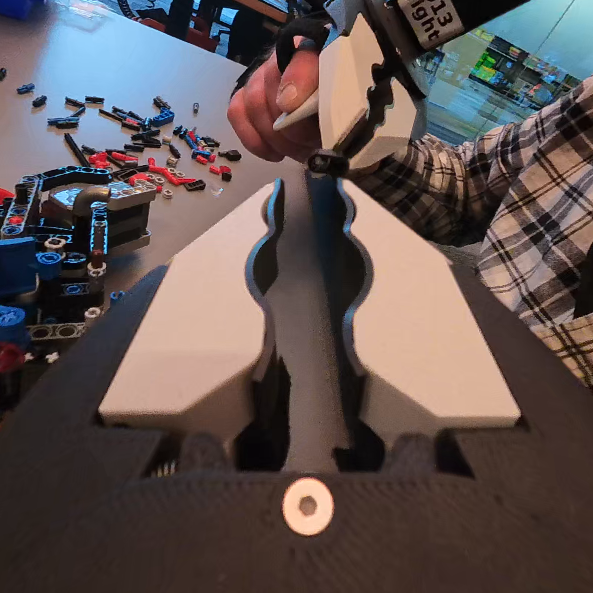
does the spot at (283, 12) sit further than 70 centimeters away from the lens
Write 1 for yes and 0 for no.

1

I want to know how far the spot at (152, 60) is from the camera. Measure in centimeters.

about 47.3 centimeters

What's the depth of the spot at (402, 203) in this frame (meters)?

about 0.403 meters

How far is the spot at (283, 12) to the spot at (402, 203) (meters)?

about 1.401 meters

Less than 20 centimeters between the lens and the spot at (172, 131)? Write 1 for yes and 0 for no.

0

